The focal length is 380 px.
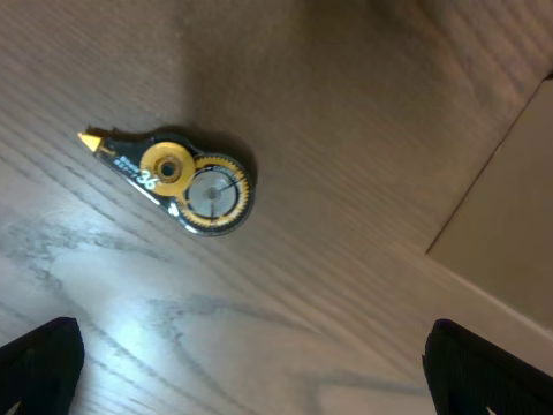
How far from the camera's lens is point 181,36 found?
0.628 ft

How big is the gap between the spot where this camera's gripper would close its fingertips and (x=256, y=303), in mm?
144

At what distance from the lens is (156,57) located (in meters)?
0.19

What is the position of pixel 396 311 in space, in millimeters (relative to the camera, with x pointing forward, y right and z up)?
(261, 82, -71)

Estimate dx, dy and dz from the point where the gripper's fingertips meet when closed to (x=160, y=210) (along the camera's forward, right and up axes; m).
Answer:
(0.114, -0.059, 0.032)

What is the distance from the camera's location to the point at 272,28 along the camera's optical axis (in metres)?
0.20

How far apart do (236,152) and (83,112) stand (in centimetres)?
8.4

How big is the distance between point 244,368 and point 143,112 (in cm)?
17.2

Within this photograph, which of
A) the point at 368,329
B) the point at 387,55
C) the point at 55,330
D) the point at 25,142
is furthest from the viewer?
the point at 368,329

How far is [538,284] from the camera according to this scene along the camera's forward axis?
0.18m

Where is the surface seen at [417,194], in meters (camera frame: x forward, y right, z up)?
(0.244, 0.089, 0.008)

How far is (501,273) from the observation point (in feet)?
0.66

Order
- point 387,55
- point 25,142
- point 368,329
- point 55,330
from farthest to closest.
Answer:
1. point 368,329
2. point 387,55
3. point 25,142
4. point 55,330

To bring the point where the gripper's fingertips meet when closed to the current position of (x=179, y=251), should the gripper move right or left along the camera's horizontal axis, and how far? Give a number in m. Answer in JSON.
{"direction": "left", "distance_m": 0.050}

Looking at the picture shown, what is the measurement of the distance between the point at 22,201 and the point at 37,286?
0.05 metres

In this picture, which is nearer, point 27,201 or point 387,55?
point 27,201

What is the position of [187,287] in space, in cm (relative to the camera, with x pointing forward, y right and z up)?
(22.4, -5.4, -4.9)

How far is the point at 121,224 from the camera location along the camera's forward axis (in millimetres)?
206

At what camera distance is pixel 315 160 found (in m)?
0.22

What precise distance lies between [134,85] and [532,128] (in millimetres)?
232

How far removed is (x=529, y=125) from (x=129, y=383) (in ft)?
0.97

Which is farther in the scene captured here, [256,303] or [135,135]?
[256,303]

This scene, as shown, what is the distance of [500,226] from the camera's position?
21.7cm

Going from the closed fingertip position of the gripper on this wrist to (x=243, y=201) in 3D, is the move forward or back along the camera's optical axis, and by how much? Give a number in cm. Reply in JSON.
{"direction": "forward", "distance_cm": 11.5}

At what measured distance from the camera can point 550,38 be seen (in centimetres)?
23.9

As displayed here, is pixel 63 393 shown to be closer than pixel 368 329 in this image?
Yes

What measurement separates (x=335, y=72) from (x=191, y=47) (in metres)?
0.08
